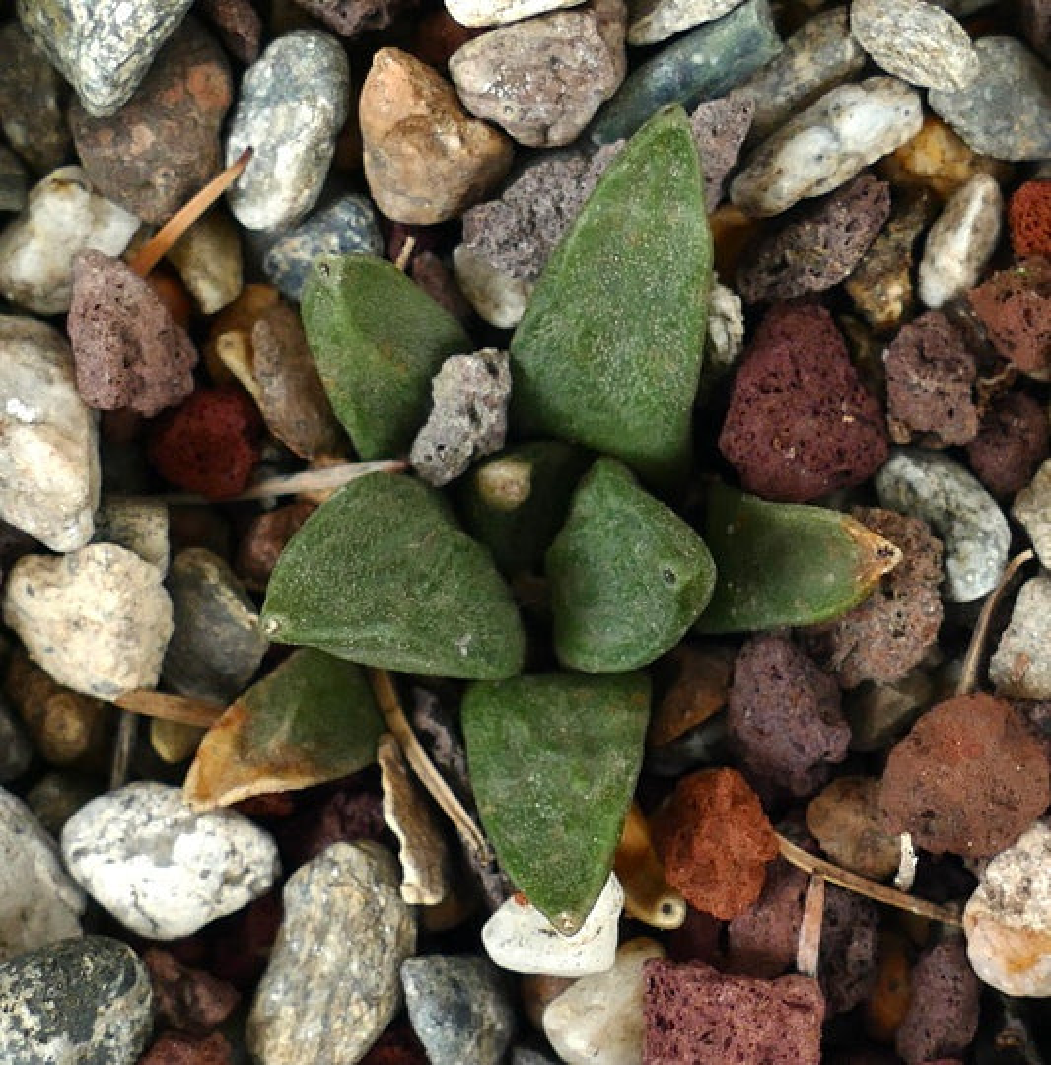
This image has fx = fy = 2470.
Am I right that the green triangular leaf at [626, 312] is wider than 2 centimetres?
Answer:
No.
How much distance separates the camera from the tan stone at [424, 142]? A rough figure will do. Spell it out.
Answer:
Twelve centimetres.
Let me know the depth of the red lava rock at [801, 411]. A rough figure will do. Spell it out.
Answer:
Eleven centimetres.
Estimate the real-world distance between the red lava rock at [801, 411] and the smooth rounded stone at [166, 858]. A rough figure will do. Spell it out.
Answer:
Four centimetres.
Please estimate the real-world length of the smooth rounded stone at [166, 858], taking its longest visible dimension. A rough figure will do. Spell it out.
Answer:
One centimetre.
